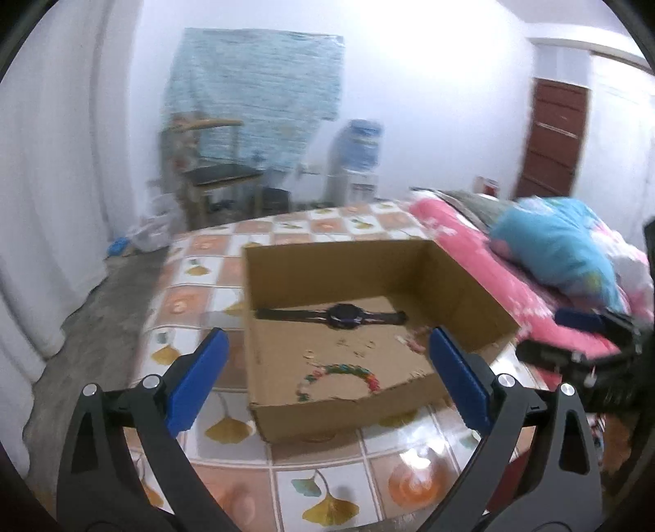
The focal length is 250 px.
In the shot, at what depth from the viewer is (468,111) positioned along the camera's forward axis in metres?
1.674

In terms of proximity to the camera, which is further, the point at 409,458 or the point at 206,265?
the point at 206,265

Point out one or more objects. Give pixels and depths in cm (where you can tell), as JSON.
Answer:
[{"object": "open cardboard box", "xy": [327, 266], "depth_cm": 36.5}, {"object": "table", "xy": [327, 483]}, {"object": "dark watch", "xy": [344, 316], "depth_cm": 36.4}, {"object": "multicoloured bead bracelet", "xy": [339, 374]}, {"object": "brown door", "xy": [552, 139]}]

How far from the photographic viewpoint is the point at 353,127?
62.31 inches

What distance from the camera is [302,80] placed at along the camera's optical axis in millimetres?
1410

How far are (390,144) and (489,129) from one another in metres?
1.114

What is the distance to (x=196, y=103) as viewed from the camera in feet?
4.227

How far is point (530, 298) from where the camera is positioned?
383 mm

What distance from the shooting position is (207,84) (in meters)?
1.242

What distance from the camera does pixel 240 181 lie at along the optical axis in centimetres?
118.1

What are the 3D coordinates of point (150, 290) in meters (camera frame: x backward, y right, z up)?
(-0.929, -0.809, -0.133)

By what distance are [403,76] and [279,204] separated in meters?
1.368

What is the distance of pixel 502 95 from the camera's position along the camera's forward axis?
1.614 m

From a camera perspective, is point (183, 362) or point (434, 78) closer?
point (183, 362)

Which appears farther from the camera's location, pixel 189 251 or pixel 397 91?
pixel 397 91

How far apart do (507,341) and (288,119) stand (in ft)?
5.847

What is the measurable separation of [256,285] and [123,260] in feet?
4.202

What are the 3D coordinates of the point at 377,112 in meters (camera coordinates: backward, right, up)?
(-1.610, 0.361, 1.110)
